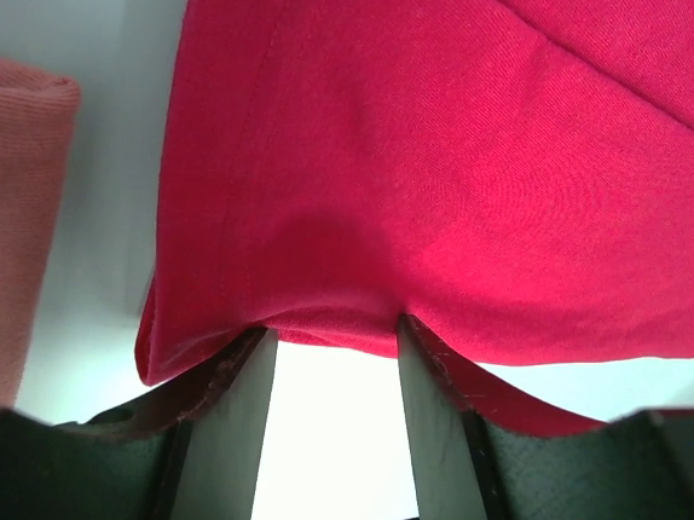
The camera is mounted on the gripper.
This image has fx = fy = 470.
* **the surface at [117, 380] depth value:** 14.5 centimetres.
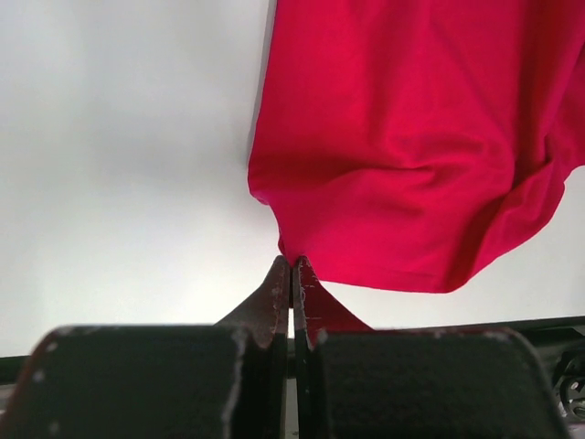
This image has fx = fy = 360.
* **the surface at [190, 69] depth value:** 16.2 centimetres.
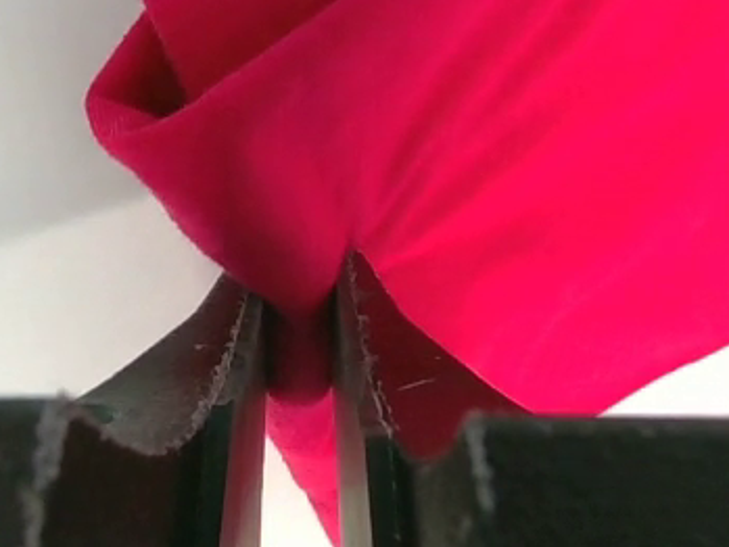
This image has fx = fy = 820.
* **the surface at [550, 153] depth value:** 18.5 centimetres.
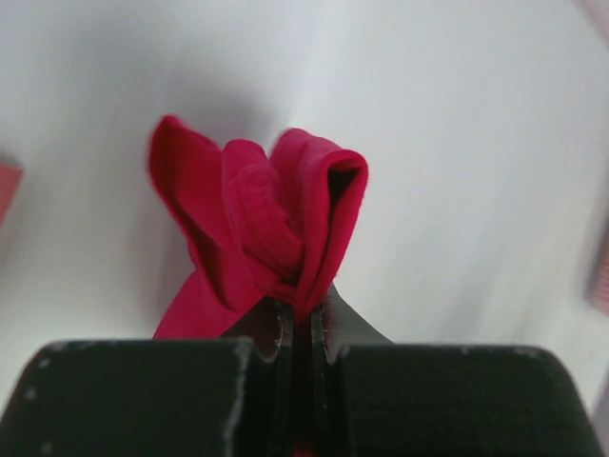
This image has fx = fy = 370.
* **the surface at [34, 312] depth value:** 26.9 centimetres.
